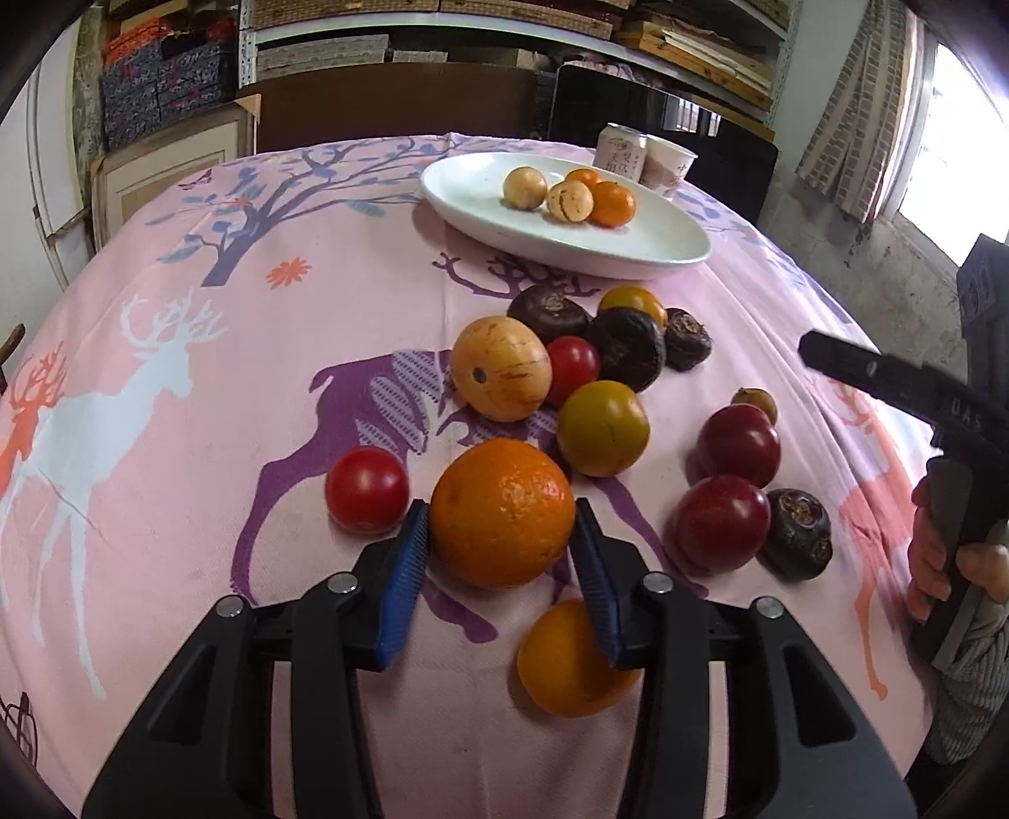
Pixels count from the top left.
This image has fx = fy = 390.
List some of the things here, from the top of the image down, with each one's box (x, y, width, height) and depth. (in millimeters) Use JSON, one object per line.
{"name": "metal can", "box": [593, 123, 55, 59], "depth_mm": 377}
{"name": "paper cup", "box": [640, 135, 57, 55], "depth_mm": 387}
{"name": "white oval plate", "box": [421, 152, 290, 128], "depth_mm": 316}
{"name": "beige round fruit", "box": [503, 166, 45, 44], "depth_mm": 288}
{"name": "beige round fruit", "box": [547, 180, 47, 43], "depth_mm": 279}
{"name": "dark brown dried fruit", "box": [506, 285, 84, 60], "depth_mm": 188}
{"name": "dark brown dried fruit", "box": [584, 307, 81, 85], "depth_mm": 168}
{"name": "dark brown dried fruit", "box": [664, 308, 49, 64], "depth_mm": 200}
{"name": "beige round fruit", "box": [450, 316, 102, 107], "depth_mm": 144}
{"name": "red cherry tomato", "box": [545, 336, 56, 72], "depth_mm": 162}
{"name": "red cherry tomato", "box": [696, 404, 85, 84], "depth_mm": 138}
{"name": "red cherry tomato", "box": [325, 446, 85, 88], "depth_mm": 116}
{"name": "red cherry tomato", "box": [674, 474, 97, 99], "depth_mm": 116}
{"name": "dark brown dried fruit", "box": [759, 489, 74, 92], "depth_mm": 121}

